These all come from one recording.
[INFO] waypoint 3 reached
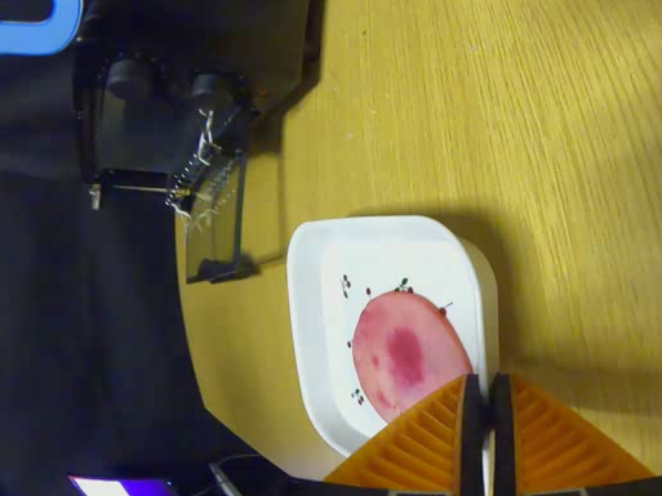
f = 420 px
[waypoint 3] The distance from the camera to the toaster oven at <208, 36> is 27cm.
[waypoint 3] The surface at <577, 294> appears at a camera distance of 14cm.
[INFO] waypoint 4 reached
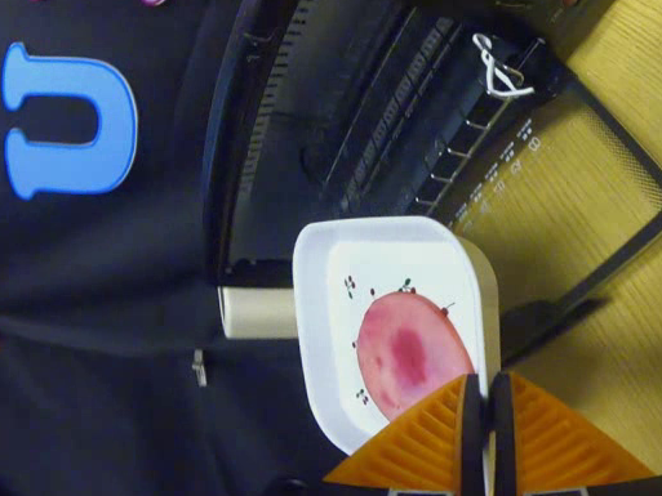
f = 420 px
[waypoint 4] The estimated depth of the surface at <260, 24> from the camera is 17cm.
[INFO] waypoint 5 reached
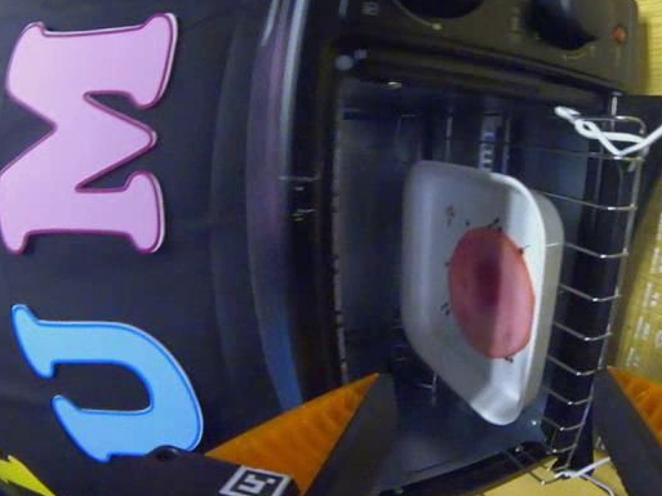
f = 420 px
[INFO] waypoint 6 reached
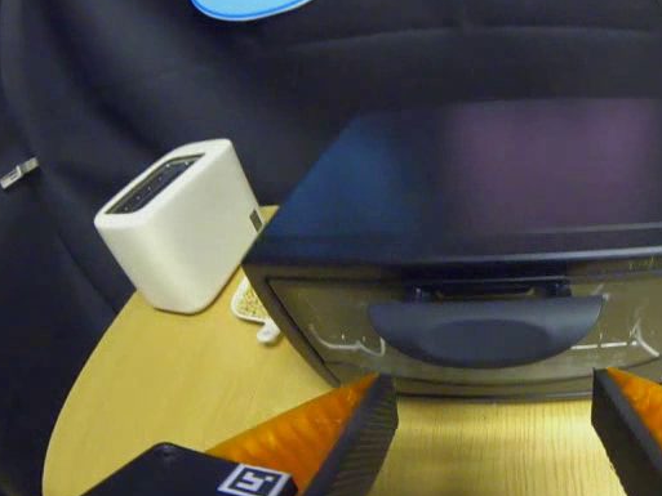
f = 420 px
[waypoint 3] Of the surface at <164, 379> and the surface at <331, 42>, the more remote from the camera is the surface at <164, 379>.
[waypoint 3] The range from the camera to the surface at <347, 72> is 26cm.
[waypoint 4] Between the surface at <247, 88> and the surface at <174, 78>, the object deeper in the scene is the surface at <174, 78>.
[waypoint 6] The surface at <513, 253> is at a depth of 17cm.
